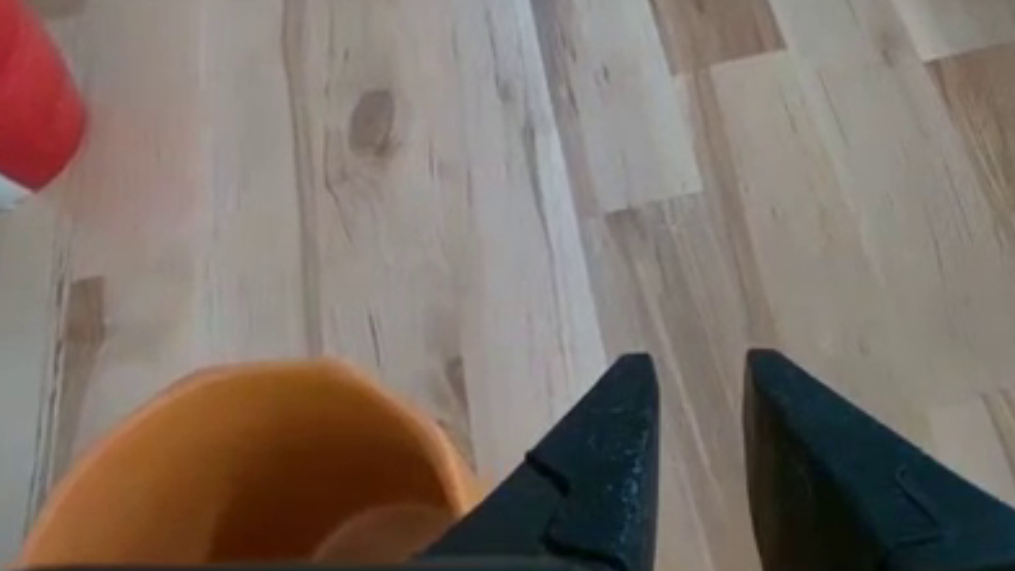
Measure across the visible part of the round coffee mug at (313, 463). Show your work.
Actual size ≈ 7.6 cm
Opposite edges: (75, 465), (465, 462)
Apparent size = √((465 - 75)² + (465 - 462)²) = 390 px
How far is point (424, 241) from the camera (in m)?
0.284
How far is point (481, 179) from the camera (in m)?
0.293
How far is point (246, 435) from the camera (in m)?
0.182
